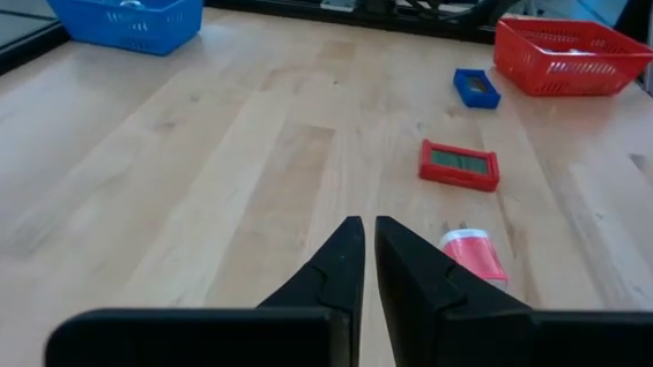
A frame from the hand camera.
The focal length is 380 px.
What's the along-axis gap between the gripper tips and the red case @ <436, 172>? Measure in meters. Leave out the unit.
0.184
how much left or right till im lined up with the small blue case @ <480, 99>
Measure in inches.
5.7 right
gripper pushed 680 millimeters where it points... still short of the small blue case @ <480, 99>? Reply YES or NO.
NO
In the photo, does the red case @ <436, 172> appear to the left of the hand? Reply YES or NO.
NO
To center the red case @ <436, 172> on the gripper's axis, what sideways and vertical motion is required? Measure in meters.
0.072 right, 0.054 down
